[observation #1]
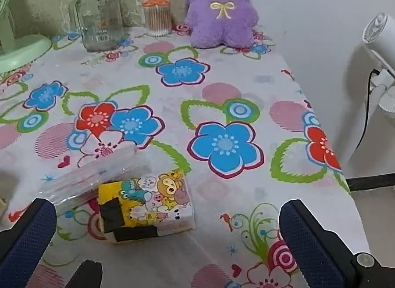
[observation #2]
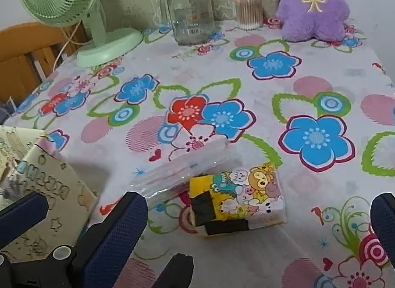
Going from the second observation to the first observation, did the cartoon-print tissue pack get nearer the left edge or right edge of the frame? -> left edge
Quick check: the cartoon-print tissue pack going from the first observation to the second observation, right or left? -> right
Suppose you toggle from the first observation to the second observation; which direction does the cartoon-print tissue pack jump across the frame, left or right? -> right
